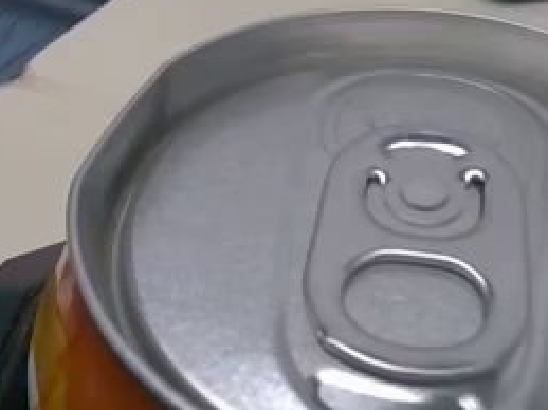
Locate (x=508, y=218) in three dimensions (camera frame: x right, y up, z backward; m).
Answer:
(0.019, -0.001, -0.067)

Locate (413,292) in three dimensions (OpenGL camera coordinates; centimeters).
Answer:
(1.1, -0.7, -6.3)

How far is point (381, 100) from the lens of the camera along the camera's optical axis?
0.247 feet

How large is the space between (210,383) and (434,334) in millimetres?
17

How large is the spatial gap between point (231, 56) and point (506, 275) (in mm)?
33

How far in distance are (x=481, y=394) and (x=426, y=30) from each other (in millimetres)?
38

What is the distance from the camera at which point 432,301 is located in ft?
0.207

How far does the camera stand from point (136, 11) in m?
0.355

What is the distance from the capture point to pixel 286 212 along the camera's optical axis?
0.068m

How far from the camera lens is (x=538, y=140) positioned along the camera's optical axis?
0.238 feet

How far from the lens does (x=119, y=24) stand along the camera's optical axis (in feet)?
1.136

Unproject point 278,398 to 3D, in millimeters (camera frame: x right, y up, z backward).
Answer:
(0, -13, -58)

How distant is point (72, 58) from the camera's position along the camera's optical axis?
323 mm

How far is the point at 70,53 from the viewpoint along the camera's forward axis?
0.326 meters

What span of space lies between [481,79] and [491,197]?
1.6cm

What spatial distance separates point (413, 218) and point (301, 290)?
11 mm

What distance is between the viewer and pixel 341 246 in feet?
0.213
